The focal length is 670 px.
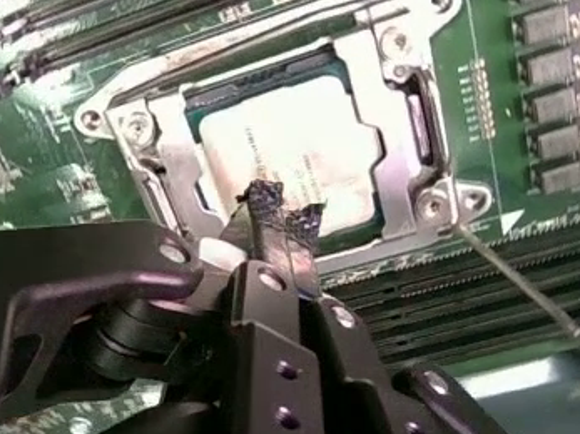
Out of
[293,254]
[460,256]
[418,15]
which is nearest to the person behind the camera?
[293,254]

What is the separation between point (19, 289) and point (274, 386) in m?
0.036

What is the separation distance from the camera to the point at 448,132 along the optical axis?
18.6 centimetres

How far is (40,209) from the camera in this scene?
0.190 m

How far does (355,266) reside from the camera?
7.94 inches

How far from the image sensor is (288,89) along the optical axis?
17.1 cm

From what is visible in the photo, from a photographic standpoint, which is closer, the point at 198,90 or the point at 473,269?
the point at 198,90

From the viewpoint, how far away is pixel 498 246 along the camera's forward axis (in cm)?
20.2

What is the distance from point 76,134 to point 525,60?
11.7cm

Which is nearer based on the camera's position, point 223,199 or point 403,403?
point 403,403

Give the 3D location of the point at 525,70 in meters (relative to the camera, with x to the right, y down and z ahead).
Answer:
(0.058, -0.036, 0.176)

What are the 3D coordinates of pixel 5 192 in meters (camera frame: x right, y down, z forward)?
(-0.083, -0.007, 0.187)

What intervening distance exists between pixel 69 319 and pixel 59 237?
0.013 m

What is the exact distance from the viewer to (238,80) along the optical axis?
17.3 centimetres

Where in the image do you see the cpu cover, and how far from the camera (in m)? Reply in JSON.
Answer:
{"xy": [400, 100], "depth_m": 0.175}

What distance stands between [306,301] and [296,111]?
0.063 m

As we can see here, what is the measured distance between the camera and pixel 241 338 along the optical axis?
0.096 metres

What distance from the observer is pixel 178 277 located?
0.107 meters
